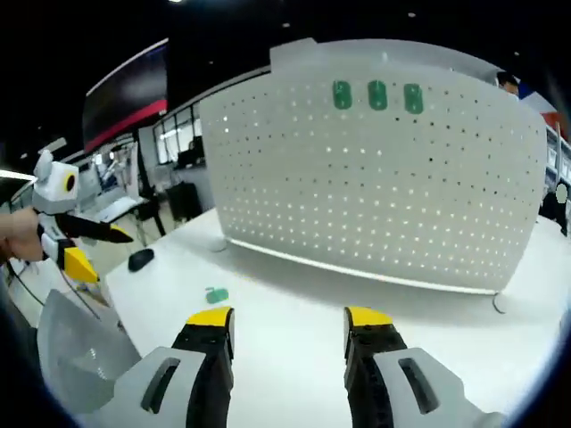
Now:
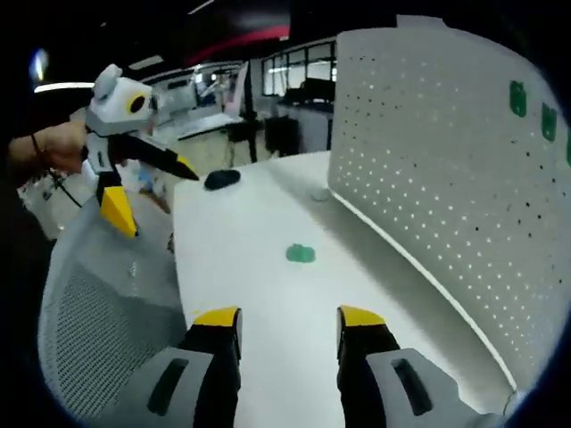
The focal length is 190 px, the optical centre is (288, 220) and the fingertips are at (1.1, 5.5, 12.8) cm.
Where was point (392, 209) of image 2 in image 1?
[284, 235]
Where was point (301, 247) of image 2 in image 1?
[215, 290]
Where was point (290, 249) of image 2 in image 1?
[208, 295]
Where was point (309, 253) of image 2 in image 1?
[223, 293]
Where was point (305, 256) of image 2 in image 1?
[221, 296]
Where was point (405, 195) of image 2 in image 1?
[291, 219]
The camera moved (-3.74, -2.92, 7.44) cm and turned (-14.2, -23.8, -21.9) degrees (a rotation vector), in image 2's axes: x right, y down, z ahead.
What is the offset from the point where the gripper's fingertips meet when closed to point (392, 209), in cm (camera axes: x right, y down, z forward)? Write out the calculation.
Match in image 1: (284, 235)
Lens distortion: too large to triangulate
Depth ≈ 29.6 cm
Right of the camera ≈ 18.0 cm
Down from the camera ≈ -1.9 cm
Offset = (right, down, depth) - fingertips = (18.0, -1.9, 29.6) - (1.1, 5.5, 12.8) = (16.9, -7.4, 16.8) cm
Would the fingertips close on that exact spot? no
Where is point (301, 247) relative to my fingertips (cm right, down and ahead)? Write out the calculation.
Match in image 1: (215, 290)
Lens distortion: too large to triangulate
Depth ≈ 29.5 cm
Right of the camera = (x - centre x) * depth / focal length = (301 - 288) * 29.5 / 190 = 2.0 cm
Down from the camera = (y - centre y) * depth / focal length = (247 - 220) * 29.5 / 190 = 4.2 cm
Offset = (right, down, depth) - fingertips = (2.0, 4.2, 29.5) - (1.1, 5.5, 12.8) = (0.9, -1.3, 16.7) cm
Would the fingertips close on that exact spot? no
